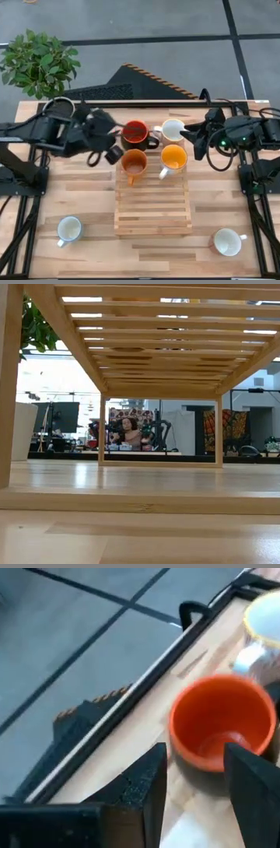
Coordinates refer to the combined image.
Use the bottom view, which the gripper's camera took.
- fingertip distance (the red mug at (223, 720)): 14.3 cm
